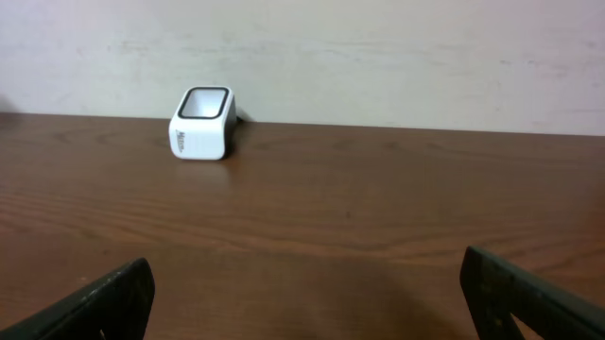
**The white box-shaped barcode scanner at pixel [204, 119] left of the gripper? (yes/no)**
yes

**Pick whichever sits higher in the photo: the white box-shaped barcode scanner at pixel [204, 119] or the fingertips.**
In the photo, the white box-shaped barcode scanner at pixel [204, 119] appears higher than the fingertips.

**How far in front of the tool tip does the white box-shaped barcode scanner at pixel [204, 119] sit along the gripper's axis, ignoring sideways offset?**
Looks like 14.9 inches.

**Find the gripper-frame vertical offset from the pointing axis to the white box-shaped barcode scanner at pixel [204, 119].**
It's 2.1 inches down.

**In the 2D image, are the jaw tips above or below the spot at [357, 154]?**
The jaw tips appear below the spot at [357, 154] in the 2D image.

